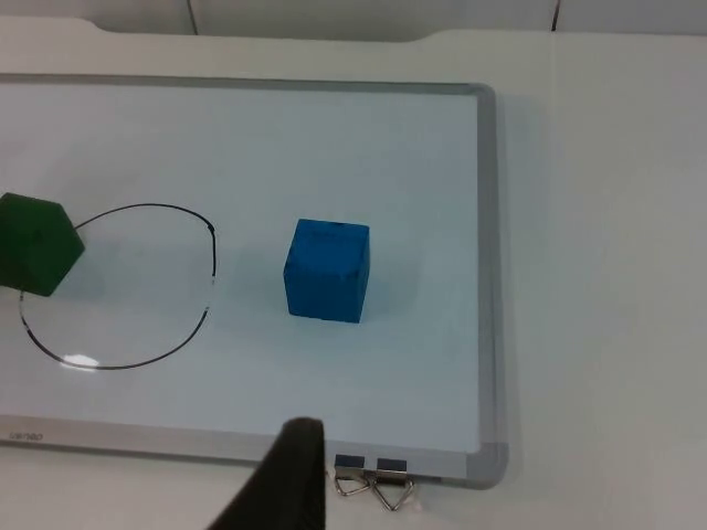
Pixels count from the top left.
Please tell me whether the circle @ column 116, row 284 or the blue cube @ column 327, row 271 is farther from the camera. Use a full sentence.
Of the pair the circle @ column 116, row 284 and the blue cube @ column 327, row 271, the one farther out is the circle.
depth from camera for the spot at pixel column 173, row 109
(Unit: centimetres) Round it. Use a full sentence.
Measured from the camera, the spot at pixel column 173, row 109 is 63 centimeters away.
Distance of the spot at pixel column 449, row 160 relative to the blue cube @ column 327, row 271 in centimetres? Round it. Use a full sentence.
Between the blue cube @ column 327, row 271 and the spot at pixel column 449, row 160, the distance is 20 centimeters.
